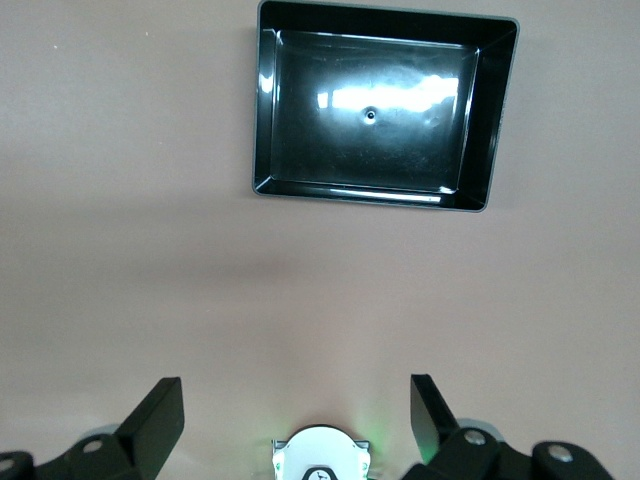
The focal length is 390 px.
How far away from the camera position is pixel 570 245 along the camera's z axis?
638 mm

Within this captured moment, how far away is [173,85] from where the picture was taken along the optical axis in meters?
0.58

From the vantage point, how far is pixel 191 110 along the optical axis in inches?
23.24

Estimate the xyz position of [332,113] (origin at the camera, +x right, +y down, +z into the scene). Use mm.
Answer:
(15, -195, 589)

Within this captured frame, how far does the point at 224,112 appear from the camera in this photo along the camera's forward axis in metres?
0.59

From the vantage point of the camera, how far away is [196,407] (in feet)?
2.42

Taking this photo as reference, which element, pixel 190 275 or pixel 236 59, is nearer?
pixel 236 59

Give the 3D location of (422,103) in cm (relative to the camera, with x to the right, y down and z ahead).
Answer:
(15.1, -20.9, 58.4)

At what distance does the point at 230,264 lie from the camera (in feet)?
2.15

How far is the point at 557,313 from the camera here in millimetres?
670

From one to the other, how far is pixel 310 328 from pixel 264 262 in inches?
5.71

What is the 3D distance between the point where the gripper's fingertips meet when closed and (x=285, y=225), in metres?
0.48

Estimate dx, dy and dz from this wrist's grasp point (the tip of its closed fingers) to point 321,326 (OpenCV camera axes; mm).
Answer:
(9, 91, 522)

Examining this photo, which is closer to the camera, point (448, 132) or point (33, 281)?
point (448, 132)

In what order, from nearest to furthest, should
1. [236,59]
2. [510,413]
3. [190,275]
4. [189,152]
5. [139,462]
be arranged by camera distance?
[139,462], [236,59], [189,152], [190,275], [510,413]

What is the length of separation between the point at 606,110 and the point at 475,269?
1.011 feet

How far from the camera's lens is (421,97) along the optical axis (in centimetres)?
58.2

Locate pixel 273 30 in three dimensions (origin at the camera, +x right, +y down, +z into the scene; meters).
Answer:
(-0.071, -0.305, 0.555)

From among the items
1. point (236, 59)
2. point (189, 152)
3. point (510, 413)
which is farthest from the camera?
point (510, 413)

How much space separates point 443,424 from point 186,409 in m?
0.74

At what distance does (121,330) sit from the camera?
69.5 cm

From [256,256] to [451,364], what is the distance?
1.317ft

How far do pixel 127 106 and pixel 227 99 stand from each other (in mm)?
155

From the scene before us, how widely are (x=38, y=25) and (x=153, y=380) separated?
606mm

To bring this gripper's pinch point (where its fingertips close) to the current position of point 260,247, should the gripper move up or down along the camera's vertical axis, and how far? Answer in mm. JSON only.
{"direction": "up", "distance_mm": 50}

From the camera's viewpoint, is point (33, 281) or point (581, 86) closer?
point (581, 86)

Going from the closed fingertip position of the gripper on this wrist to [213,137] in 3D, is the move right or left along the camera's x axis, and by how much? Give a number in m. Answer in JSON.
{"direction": "left", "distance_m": 0.159}
